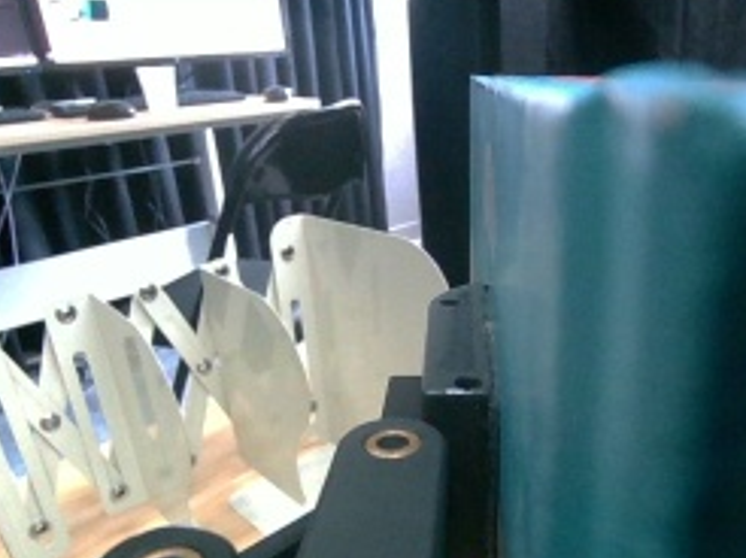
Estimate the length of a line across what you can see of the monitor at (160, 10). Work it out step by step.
Actual size ≈ 61.4 cm
Edges: (31, 10), (280, 10)
Size in pixels = 280 − 31 = 249 px
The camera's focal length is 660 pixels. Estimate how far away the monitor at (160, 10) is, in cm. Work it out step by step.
Distance = focal length × actual size ÷ size in pixels = 660 × 61.4 ÷ 249 = 162.7 cm
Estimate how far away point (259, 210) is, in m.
2.316
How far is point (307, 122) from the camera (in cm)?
106.6
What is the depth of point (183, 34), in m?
1.745
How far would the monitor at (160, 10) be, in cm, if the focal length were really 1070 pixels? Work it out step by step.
Distance = focal length × actual size ÷ size in pixels = 1070 × 61.4 ÷ 249 = 263.8 cm
